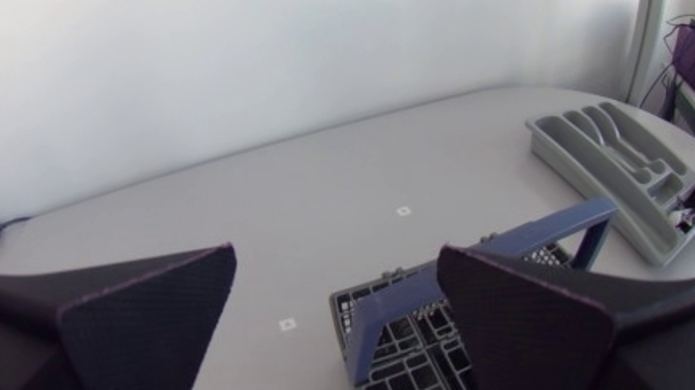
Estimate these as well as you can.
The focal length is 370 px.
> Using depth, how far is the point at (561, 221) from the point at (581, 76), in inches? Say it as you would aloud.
Forty-two inches
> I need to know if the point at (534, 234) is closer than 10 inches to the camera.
Yes
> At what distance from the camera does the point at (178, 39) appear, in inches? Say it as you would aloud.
Twenty inches
